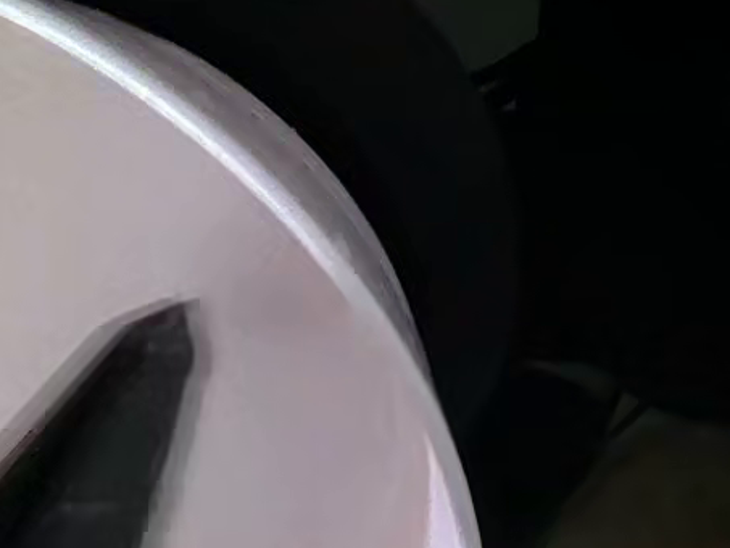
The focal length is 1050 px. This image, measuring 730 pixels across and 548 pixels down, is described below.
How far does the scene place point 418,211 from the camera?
140 millimetres

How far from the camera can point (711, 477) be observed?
5.74 inches

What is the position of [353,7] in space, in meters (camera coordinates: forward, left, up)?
(0.133, 0.001, 0.032)

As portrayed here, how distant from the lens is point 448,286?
0.14m

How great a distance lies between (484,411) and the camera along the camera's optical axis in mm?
148

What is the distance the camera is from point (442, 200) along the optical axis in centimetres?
13.9

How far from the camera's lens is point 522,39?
131 millimetres

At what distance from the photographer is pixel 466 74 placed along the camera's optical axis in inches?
5.25

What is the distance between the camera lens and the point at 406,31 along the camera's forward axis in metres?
0.13

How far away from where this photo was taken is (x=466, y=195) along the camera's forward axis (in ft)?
0.45
